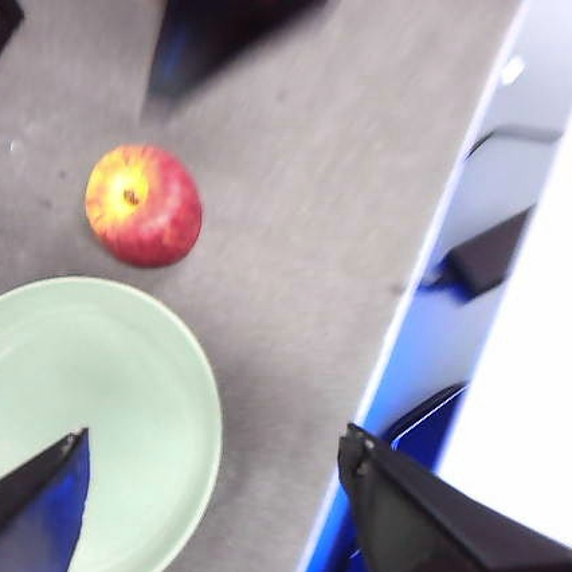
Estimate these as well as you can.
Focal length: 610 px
The distance separating the apple from the fingertips is 248 millimetres.
Distance from the fingertips to the green plate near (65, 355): 284 millimetres.
